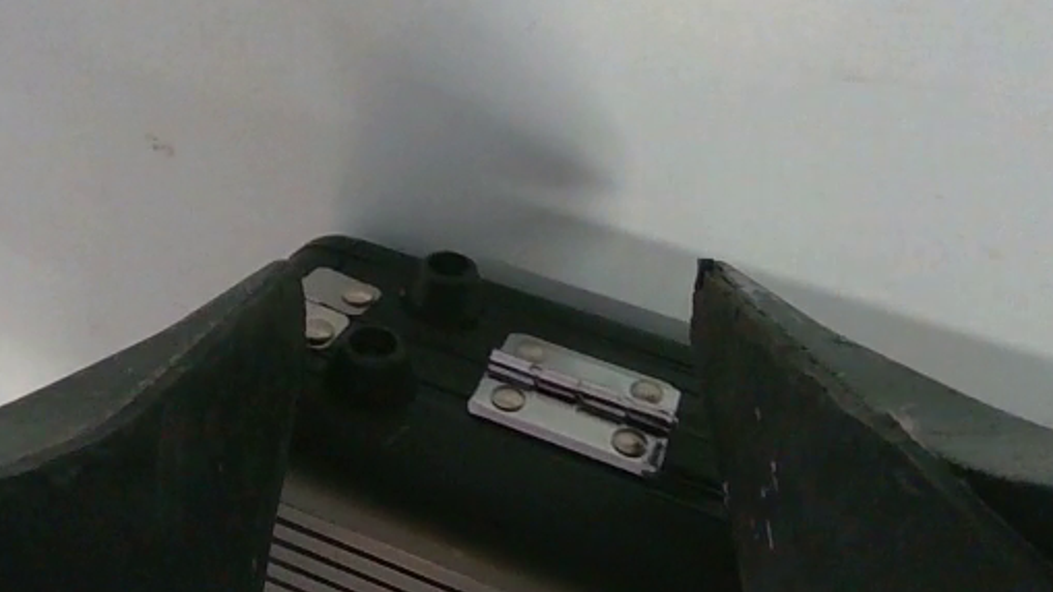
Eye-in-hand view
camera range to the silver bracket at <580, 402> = 14.7cm
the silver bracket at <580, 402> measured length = 3.2cm
